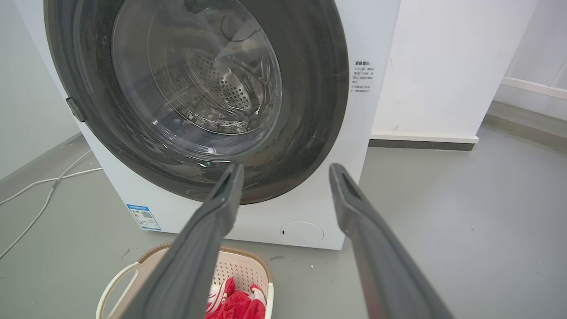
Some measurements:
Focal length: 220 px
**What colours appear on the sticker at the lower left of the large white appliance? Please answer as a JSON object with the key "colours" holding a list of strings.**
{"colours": ["blue", "white"]}

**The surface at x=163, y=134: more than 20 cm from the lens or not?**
yes

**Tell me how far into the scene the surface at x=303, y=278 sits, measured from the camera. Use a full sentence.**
From the lens, the surface at x=303, y=278 is about 58.2 cm away.

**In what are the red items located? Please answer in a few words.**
In a basket

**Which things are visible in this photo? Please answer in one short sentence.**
The photo shows a front-loading washing machine, a basket holding red and white items, white cables, a grey floor, white walls and two gripper fingers.

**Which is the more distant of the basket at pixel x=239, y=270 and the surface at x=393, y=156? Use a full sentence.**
When the basket at pixel x=239, y=270 and the surface at x=393, y=156 are compared by camera distance, the farther is the surface at x=393, y=156.

